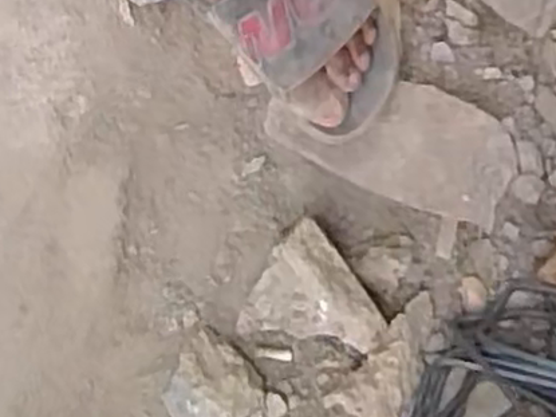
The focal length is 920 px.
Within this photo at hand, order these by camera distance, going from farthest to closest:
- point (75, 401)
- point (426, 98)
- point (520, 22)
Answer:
1. point (520, 22)
2. point (426, 98)
3. point (75, 401)

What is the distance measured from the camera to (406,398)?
24.50 inches

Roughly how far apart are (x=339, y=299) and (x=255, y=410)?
0.093m

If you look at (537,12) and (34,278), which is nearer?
(34,278)

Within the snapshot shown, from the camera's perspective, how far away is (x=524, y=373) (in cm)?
57.5

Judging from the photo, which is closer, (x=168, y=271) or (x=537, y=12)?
(x=168, y=271)

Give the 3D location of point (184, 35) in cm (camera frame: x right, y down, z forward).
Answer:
(-7.4, -13.6, 71.9)

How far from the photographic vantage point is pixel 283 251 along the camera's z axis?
0.627 m

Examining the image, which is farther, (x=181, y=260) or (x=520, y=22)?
(x=520, y=22)

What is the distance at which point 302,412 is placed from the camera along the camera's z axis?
0.628 meters

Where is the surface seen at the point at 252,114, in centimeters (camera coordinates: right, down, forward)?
(-1.9, -7.1, 70.0)

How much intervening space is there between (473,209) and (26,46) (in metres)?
0.351

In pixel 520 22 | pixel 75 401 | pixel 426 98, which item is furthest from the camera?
pixel 520 22

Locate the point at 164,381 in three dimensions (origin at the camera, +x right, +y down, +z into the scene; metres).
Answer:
(-0.077, 0.116, 0.623)

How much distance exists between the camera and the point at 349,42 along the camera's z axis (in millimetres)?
661

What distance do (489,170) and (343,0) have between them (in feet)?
0.538

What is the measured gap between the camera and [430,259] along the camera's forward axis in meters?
0.670

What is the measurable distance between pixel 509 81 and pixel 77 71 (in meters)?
0.333

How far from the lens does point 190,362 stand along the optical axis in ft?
2.023

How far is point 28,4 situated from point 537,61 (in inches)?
15.64

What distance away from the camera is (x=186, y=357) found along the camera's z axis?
0.617 metres

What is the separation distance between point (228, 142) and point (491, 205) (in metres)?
0.197

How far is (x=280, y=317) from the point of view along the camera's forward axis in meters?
0.613
